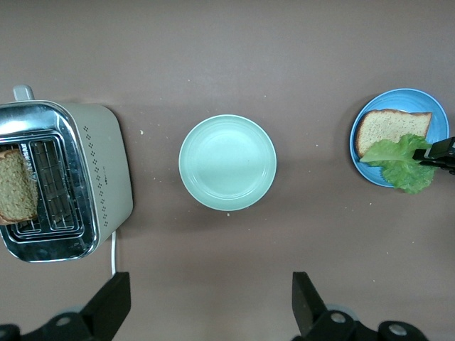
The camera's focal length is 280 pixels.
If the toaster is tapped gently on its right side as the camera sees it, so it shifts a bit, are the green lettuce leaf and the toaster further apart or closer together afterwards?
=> Further apart.
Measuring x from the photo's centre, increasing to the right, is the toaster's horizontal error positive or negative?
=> Negative.
